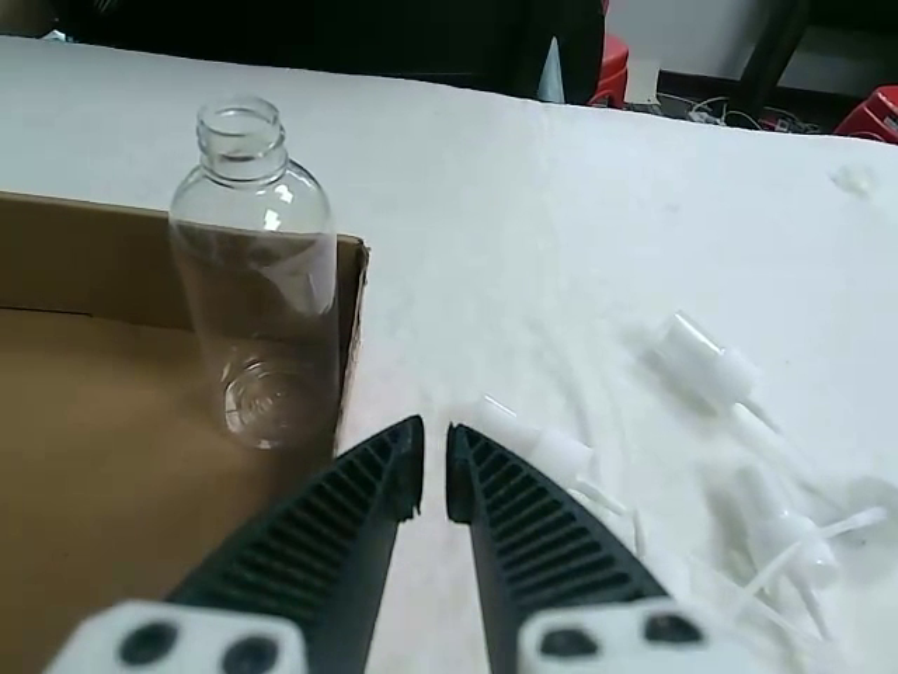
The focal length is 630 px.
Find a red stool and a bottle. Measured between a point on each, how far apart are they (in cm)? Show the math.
Red stool: at (872, 120), depth ≈ 126.0 cm
Bottle: at (250, 228), depth ≈ 14.9 cm
Gap across the image ≈ 95.7 cm
Depth gap = 126.0 − 14.9 = 111.1 cm
Distance = √(gap across the image² + depth gap²) = √(95.7² + 111.1²) = 146.6 cm
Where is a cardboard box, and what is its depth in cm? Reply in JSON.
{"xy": [122, 483], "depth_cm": 19.5}
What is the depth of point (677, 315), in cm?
25.4
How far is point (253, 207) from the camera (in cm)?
14.7
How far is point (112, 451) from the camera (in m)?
0.20
